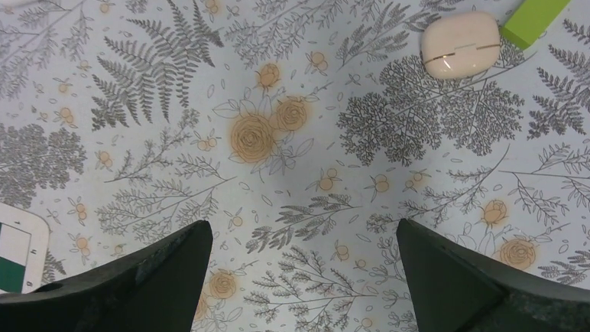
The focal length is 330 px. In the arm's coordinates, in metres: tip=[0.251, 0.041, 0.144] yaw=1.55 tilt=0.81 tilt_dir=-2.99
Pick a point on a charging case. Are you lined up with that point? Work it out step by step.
Charging case: pixel (461, 37)
Where the gripper would land if it went straight down: (335, 194)
Error right in the image ≈ 0.095 m
Error up in the image ≈ 0.118 m
Image right, in the arm's axes = (cos(yaw), sin(yaw)) = (cos(1.55), sin(1.55)) = (0.021, 1.000)
Image up, in the arm's axes = (-sin(yaw), cos(yaw)) = (-1.000, 0.021)
Move = error right * image right + error up * image up = 0.095 * (0.021, 1.000) + 0.118 * (-1.000, 0.021) = (-0.116, 0.097) m
Goal = tip + move = (0.251, 0.041) + (-0.116, 0.097) = (0.135, 0.138) m
Length of the move = sqrt((-0.116)^2 + 0.097^2) = 0.151 m
Lined up (within 0.02 m)? 0.151 >= 0.02, so no
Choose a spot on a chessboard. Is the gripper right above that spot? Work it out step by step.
Chessboard: pixel (13, 231)
Where the gripper would land if it went straight down: (335, 194)
Error right in the image ≈ -0.344 m
Error up in the image ≈ -0.044 m
Image right, in the arm's axes = (cos(yaw), sin(yaw)) = (cos(1.55), sin(1.55)) = (0.021, 1.000)
Image up, in the arm's axes = (-sin(yaw), cos(yaw)) = (-1.000, 0.021)
Move = error right * image right + error up * image up = -0.344 * (0.021, 1.000) + (-0.044) * (-1.000, 0.021) = (0.037, -0.345) m
Goal = tip + move = (0.251, 0.041) + (0.037, -0.345) = (0.288, -0.304) m
Length of the move = sqrt(0.037^2 + (-0.345)^2) = 0.347 m
Lined up (within 0.02 m)? 0.347 >= 0.02, so no
